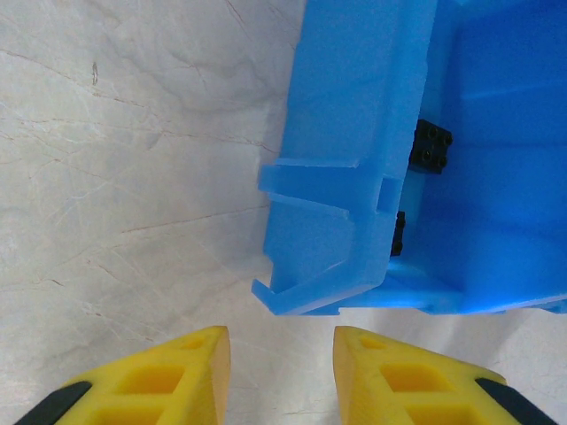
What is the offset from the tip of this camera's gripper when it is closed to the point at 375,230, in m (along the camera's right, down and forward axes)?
(0.033, -0.029, 0.027)

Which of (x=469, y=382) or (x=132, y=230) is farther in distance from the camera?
(x=132, y=230)

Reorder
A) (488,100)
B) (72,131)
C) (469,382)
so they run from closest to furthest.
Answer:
(469,382)
(72,131)
(488,100)

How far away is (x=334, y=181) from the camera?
0.137 m

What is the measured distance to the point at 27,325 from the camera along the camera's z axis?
0.174 meters

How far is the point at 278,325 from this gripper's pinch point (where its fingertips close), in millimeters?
151

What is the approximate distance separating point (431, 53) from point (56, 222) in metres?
0.273

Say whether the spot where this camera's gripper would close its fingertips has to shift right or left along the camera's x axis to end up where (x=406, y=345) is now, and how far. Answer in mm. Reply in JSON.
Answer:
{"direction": "right", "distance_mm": 27}

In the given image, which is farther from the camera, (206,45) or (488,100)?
(488,100)

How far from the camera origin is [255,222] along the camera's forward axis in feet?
0.723

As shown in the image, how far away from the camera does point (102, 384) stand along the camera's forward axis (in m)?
0.062

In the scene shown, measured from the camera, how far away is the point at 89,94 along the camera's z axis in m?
0.172

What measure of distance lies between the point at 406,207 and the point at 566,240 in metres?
0.102

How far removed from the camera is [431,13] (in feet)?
0.373

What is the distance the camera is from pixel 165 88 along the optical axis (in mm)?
186

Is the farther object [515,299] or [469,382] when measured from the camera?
[515,299]

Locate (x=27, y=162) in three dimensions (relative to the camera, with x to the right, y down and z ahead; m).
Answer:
(-0.120, -0.025, 0.165)

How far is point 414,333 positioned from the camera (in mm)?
298

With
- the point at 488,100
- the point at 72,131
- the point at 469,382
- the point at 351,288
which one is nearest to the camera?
the point at 469,382

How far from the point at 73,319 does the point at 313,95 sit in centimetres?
17.3

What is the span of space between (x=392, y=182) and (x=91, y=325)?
0.563ft

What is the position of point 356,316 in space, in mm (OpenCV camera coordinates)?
(60, 79, 267)

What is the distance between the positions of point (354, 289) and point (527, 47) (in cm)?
20.4

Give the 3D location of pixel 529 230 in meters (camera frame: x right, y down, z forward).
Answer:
(0.146, 0.010, 0.201)

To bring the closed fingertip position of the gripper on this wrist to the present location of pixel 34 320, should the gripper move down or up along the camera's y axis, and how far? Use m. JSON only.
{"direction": "down", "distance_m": 0.020}

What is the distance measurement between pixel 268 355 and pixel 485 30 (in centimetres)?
27.3

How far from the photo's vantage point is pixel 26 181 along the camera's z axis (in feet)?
0.544
